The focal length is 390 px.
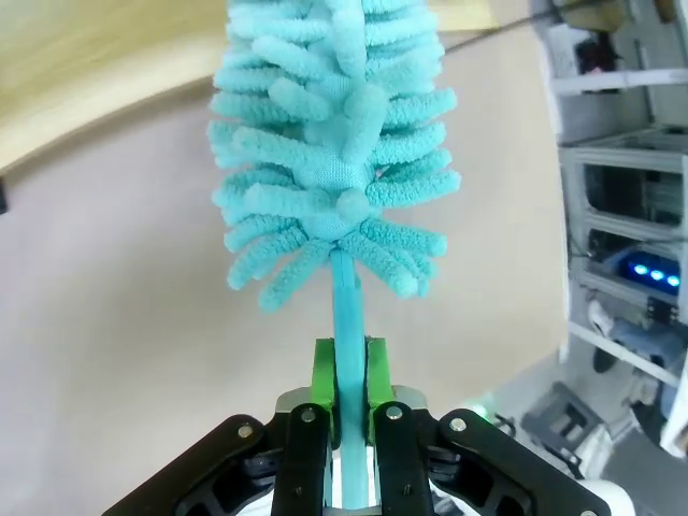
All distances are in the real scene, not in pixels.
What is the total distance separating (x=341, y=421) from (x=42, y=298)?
0.340 meters

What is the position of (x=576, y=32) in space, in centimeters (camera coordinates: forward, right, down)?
(129.2, 102.8, -102.6)

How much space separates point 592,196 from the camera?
1.406 m

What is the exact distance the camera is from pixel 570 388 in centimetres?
182.3

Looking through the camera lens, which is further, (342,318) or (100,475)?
(100,475)

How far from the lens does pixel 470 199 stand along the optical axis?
402 mm

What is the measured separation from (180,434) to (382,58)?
0.413m

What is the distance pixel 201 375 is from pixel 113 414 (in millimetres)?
116

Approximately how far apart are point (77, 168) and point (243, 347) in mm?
233

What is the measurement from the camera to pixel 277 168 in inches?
4.30

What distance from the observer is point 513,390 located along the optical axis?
165.8 centimetres

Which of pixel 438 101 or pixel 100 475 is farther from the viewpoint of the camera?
pixel 100 475

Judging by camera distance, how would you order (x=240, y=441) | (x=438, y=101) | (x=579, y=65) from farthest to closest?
(x=579, y=65)
(x=438, y=101)
(x=240, y=441)

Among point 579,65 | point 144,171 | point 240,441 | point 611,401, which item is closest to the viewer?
point 240,441

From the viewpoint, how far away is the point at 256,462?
0.298 feet

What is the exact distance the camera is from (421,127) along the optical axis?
12.0cm

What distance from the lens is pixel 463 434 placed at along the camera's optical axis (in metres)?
0.094

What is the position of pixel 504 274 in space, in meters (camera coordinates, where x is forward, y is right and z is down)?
(0.444, 0.193, 0.013)

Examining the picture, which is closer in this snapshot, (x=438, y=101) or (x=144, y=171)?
(x=438, y=101)

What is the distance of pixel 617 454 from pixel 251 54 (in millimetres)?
3409

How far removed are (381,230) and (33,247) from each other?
1.124ft

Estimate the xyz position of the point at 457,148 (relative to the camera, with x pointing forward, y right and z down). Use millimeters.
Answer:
(382, 117, -119)

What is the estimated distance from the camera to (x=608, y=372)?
193.6 cm
